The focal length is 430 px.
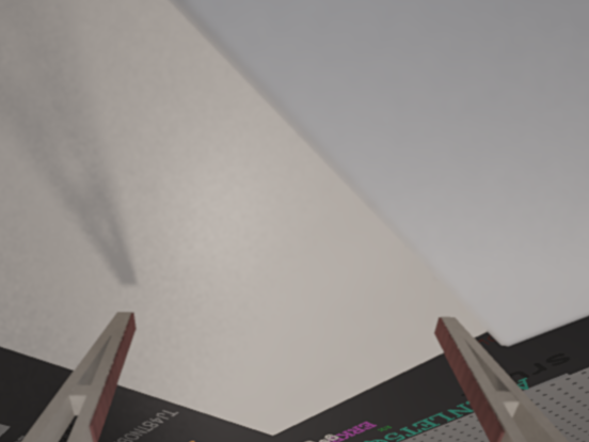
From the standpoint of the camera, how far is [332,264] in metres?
0.117

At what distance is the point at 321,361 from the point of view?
0.495ft

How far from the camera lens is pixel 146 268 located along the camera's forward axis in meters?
0.111

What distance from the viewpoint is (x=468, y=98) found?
29 mm

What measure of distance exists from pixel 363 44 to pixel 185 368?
0.467ft

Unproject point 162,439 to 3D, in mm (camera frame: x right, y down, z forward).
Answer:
(-59, 98, 190)

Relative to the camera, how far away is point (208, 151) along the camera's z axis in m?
0.089

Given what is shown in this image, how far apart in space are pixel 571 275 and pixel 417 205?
19 mm

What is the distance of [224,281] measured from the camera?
0.386ft

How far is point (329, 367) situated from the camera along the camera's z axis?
15.4cm

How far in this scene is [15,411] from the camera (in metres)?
0.162

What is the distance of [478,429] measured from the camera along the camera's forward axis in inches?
80.05

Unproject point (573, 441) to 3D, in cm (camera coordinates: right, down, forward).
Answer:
(131.1, 104.4, 221.0)

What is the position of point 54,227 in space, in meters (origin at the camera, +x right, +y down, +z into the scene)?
(-0.058, 0.002, 0.099)
